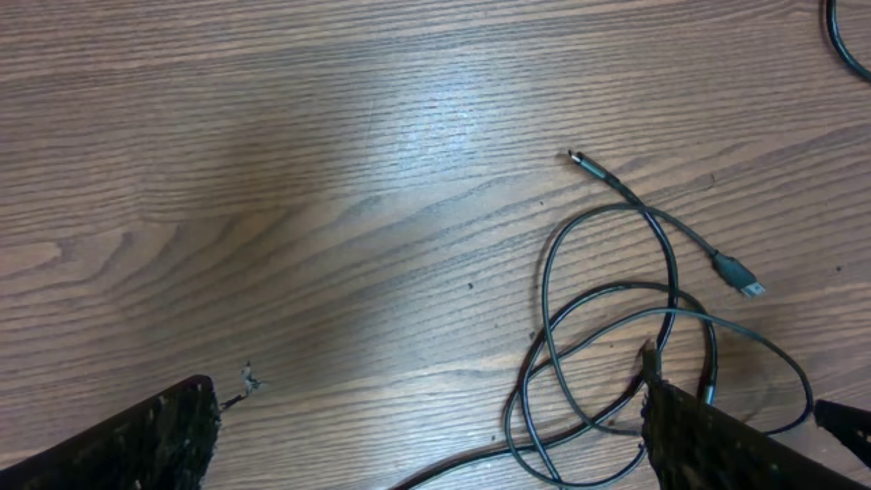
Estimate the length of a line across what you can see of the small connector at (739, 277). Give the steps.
Physical span ≈ 4.6 cm
Opposite edges: (713, 255), (760, 295)
Span in pixels = √((760 - 713)² + (295 - 255)²) = 62 px
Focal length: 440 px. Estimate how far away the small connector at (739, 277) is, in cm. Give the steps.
Distance from the camera = focal length · physical span / span in pixels = 440 · 4.6 / 62 = 32.6 cm
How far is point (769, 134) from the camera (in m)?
0.310
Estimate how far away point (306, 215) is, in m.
0.272
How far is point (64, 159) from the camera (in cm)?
24.8
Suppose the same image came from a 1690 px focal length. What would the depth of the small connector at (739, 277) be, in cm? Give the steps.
Distance from the camera = focal length · physical span / span in pixels = 1690 · 4.6 / 62 = 125.4 cm
